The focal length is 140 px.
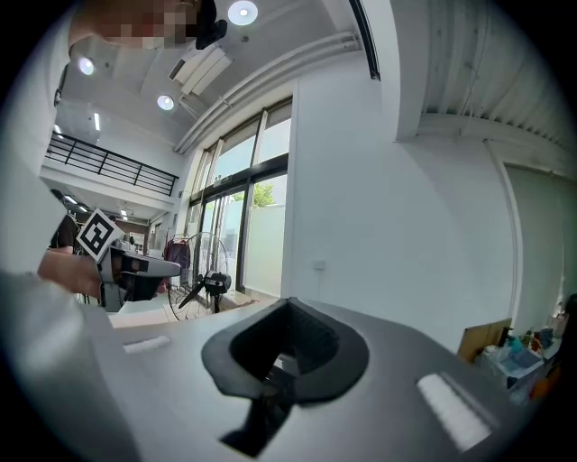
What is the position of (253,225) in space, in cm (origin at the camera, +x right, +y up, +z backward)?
(-46.9, 10.0, -209.8)

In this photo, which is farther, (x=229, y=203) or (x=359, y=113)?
(x=229, y=203)

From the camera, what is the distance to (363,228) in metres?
1.05

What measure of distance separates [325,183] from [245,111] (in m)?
3.06

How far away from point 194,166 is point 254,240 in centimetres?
348.6

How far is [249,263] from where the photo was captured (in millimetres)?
2028

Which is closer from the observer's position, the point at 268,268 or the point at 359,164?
the point at 359,164

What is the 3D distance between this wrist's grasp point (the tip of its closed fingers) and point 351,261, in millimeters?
1120

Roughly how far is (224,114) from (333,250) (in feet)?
13.58

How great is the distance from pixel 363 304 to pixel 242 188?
240.7cm

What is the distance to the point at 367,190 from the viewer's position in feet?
3.50

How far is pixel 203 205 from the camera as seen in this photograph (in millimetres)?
3007

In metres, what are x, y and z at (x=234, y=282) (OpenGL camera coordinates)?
(-0.807, -0.839, -2.114)

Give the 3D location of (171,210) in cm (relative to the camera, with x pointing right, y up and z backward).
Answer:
(-356.5, 66.6, -364.1)

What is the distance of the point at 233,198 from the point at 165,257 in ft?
7.36

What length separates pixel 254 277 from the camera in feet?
6.36

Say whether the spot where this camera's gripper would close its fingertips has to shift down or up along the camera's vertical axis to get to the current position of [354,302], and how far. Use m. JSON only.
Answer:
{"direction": "down", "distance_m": 0.530}

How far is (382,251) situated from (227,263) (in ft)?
7.08

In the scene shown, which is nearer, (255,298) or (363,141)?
(363,141)

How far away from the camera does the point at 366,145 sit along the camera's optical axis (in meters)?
1.10

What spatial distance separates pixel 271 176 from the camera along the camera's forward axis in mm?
2061

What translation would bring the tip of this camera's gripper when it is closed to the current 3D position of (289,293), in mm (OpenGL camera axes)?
(62, -548, -1161)

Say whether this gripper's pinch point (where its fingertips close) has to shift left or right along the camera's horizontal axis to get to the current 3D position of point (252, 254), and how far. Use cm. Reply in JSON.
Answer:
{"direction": "left", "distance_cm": 46.0}

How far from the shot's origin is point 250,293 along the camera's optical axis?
1.93 meters

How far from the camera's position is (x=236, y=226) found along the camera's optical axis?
2294 mm

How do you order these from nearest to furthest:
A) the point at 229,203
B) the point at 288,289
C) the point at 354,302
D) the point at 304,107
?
the point at 354,302
the point at 288,289
the point at 304,107
the point at 229,203

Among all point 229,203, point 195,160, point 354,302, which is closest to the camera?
point 354,302
